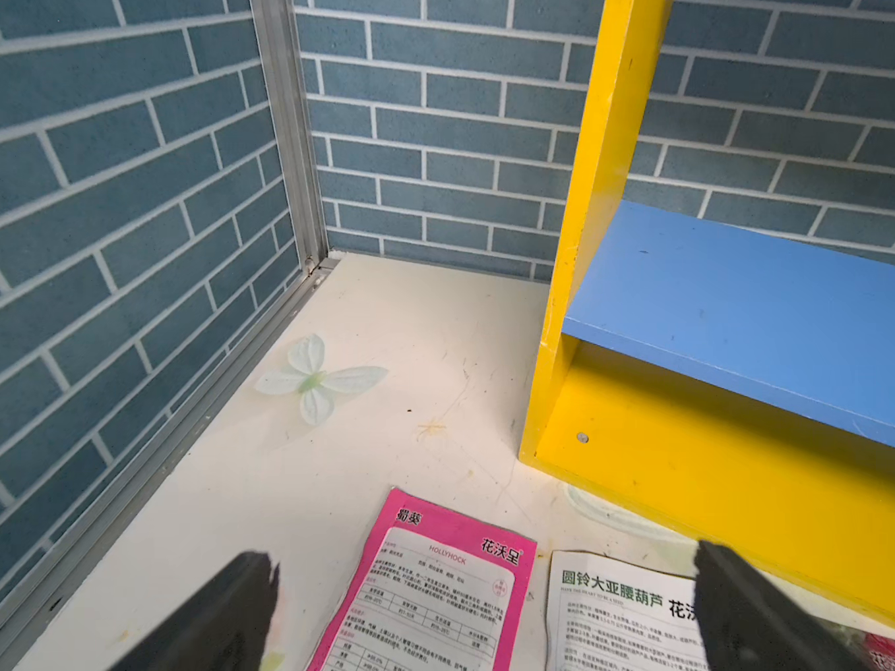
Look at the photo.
> what sideways move puts the gripper in line with the pink bag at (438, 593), in mm? Positive means left.
27
> Suppose you drive the end effector forward by 140 millimetres. Would you still come up short of the pink bag?
no
> Tell me whether the hand should shift up or down, as the wrist camera sees it, to point at the pink bag.
down
